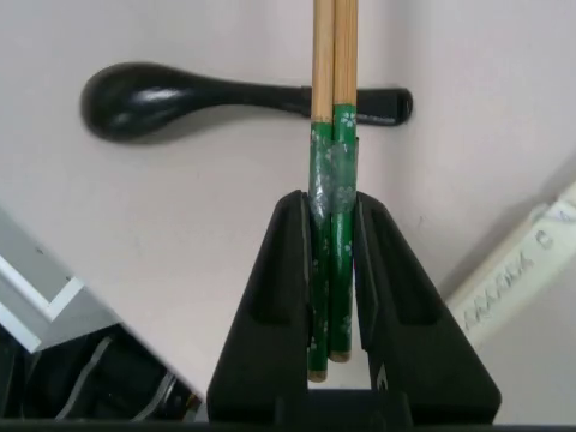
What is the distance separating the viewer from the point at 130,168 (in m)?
0.212

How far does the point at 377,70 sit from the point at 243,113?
0.080 m

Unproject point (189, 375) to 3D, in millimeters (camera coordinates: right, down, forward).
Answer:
(-50, 81, 199)

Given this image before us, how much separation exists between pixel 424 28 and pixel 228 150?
0.440ft

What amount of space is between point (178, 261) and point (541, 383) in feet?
0.660

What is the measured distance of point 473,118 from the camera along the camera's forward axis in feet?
0.710

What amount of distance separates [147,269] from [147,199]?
0.121 ft

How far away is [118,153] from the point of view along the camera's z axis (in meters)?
0.213

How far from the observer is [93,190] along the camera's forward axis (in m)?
0.210

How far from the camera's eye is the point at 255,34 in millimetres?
221

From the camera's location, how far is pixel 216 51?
220 millimetres

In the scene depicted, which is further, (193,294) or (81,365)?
(81,365)

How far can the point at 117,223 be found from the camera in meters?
0.208

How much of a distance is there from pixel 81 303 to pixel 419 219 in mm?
478

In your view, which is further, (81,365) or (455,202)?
(81,365)

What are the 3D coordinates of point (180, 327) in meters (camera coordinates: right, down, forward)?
(-0.055, 0.057, 0.202)

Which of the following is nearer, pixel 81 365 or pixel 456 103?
pixel 456 103

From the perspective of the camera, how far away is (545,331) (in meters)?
0.202

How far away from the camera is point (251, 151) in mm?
213

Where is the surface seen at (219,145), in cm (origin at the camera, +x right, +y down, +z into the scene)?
(-3.7, -3.8, 21.3)

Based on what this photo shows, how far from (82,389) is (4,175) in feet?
2.314
